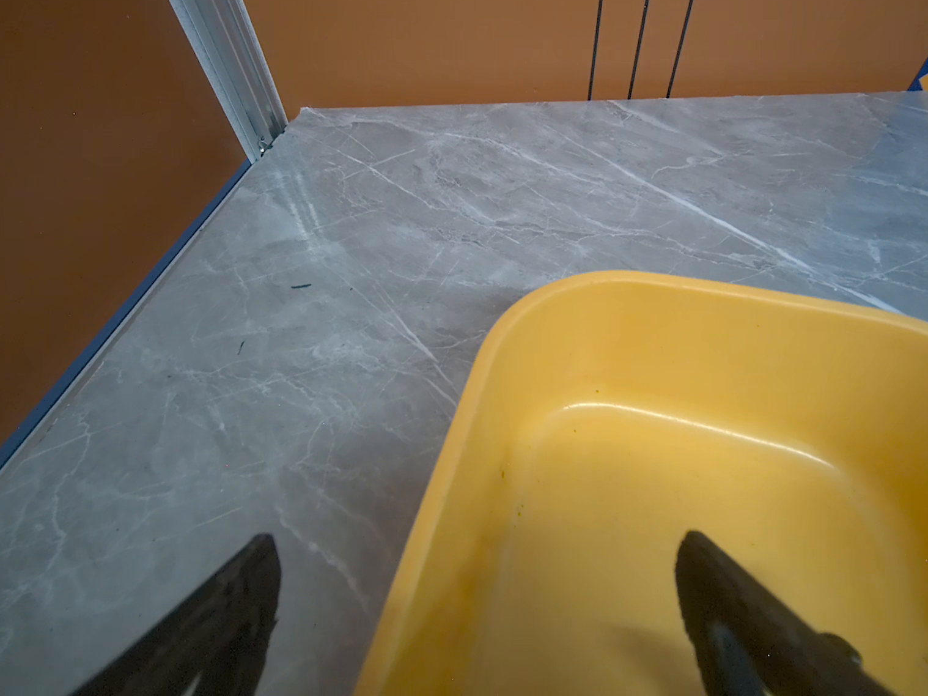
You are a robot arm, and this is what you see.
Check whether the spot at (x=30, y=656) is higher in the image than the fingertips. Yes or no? No
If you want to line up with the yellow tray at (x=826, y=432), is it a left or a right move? Right
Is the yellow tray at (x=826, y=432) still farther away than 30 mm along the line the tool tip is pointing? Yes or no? Yes
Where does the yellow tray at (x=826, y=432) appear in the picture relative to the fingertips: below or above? Above
